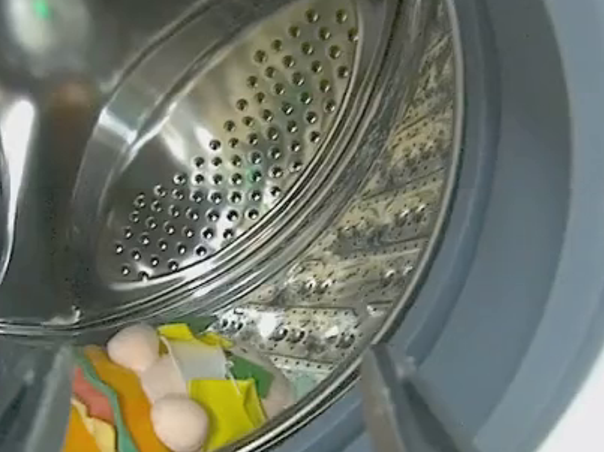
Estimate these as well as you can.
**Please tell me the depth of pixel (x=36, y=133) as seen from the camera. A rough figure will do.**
Depth: 54 cm.

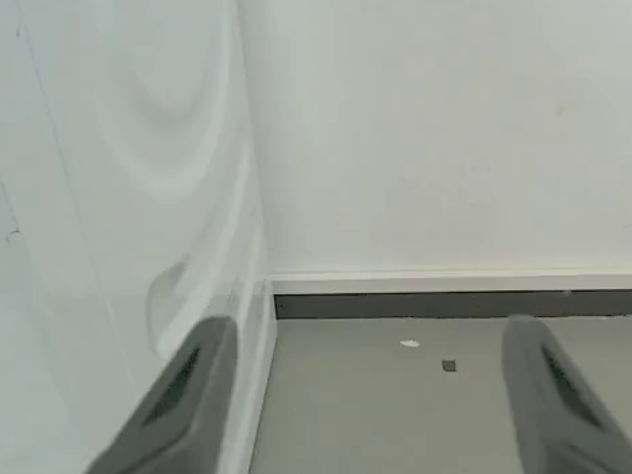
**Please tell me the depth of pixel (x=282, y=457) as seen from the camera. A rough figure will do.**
Depth: 70 cm.

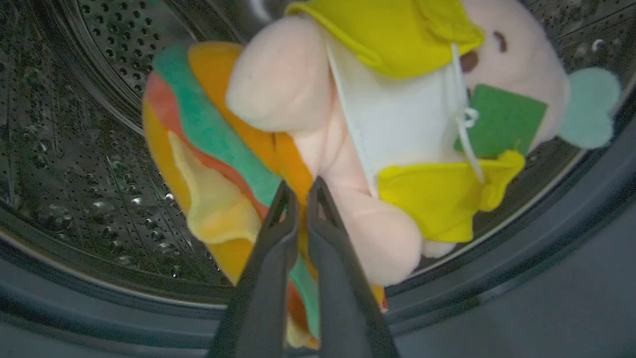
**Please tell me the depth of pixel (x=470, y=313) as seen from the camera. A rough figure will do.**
Depth: 17 cm.

